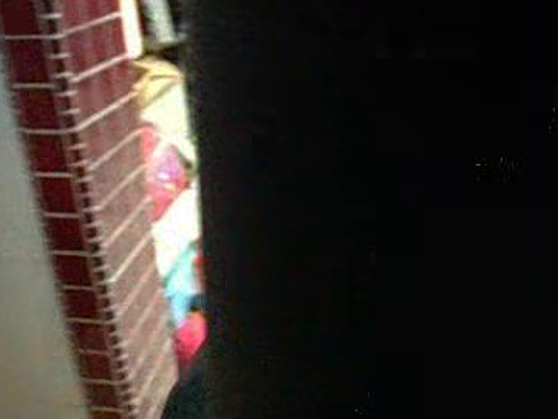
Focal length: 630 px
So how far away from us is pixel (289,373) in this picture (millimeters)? 62 millimeters
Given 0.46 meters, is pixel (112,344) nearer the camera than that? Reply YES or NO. NO
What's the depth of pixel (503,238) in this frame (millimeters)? 55 millimeters
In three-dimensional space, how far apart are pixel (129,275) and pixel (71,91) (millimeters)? 236 millimeters
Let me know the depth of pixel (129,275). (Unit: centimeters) 73.3 centimeters
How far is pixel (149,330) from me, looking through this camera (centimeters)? 79.2 centimeters
